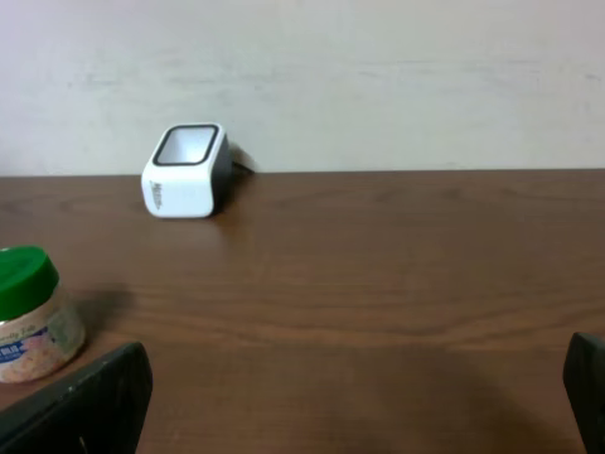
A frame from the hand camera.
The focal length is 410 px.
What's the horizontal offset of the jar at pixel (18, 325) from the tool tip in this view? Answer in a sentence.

The lateral move that lines the hand up with the jar at pixel (18, 325) is 9.0 inches to the left.

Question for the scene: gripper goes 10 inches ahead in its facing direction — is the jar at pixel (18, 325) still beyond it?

No

